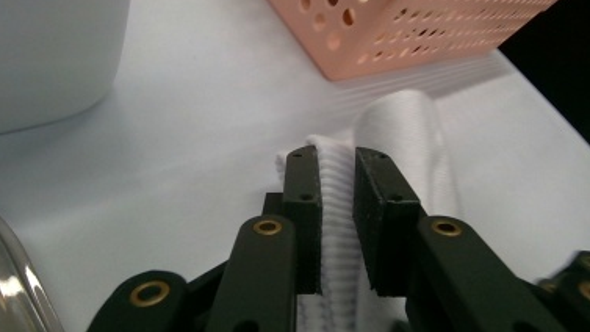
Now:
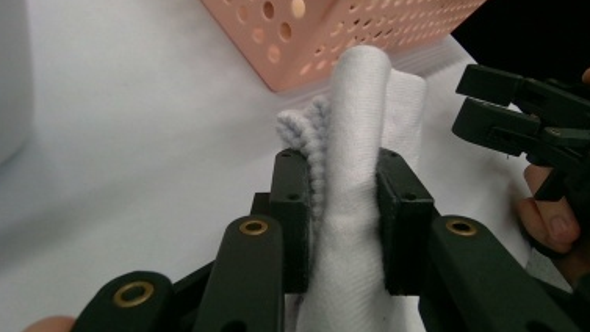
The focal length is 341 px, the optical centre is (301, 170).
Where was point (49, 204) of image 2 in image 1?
[123, 152]
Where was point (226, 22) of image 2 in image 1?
[286, 13]
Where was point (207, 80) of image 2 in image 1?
[267, 63]
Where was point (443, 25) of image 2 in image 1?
[493, 36]
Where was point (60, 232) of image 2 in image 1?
[131, 179]
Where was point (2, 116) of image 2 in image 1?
[99, 56]
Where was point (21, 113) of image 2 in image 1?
[112, 59]
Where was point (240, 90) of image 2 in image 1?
[297, 75]
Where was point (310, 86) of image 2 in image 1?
[362, 80]
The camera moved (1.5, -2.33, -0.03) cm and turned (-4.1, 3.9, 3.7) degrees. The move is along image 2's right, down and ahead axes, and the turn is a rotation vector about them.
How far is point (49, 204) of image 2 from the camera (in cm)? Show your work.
Same point in image 1: (123, 152)
Lens distortion: small
Without the rotation = (123, 152) rotated by (4.1, -3.9, -3.7) degrees = (90, 139)
Parallax in y = 139 - 204 = -65 px
Pixels from centre = 139 - 170 = -31 px
Depth = (focal length × move down - pixels from centre × move ahead) / parallax = (341 × (-2.33) - (-31) × (-0.03)) / (-65) = (-794.53 - 0.93) / (-65) = -795.46 / (-65) = 12.2 cm
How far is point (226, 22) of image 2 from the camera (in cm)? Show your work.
Same point in image 1: (286, 13)
Lens distortion: small
Without the rotation = (286, 13) rotated by (4.1, -3.9, -3.7) degrees = (250, -17)
Parallax in y = -17 - 22 = -39 px
Pixels from centre = -17 - 170 = -187 px
Depth = (focal length × move down - pixels from centre × move ahead) / parallax = (341 × (-2.33) - (-187) × (-0.03)) / (-39) = (-794.53 - 5.61) / (-39) = -800.14 / (-39) = 20.5 cm
